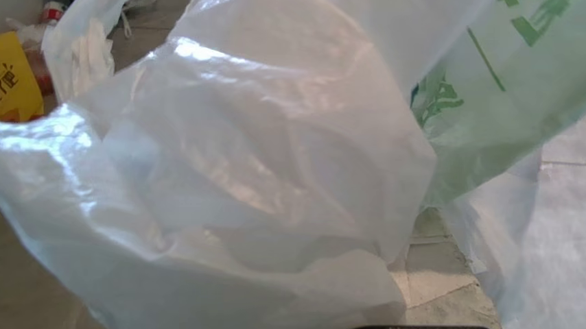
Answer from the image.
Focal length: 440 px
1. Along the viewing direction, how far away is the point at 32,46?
~110.2 centimeters
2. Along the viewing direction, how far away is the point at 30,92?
~101.9 centimeters
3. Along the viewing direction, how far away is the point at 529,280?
~75.9 centimeters
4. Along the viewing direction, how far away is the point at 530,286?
~75.5 centimeters
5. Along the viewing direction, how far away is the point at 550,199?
~85.3 centimeters
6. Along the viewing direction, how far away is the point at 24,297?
~81.0 centimeters
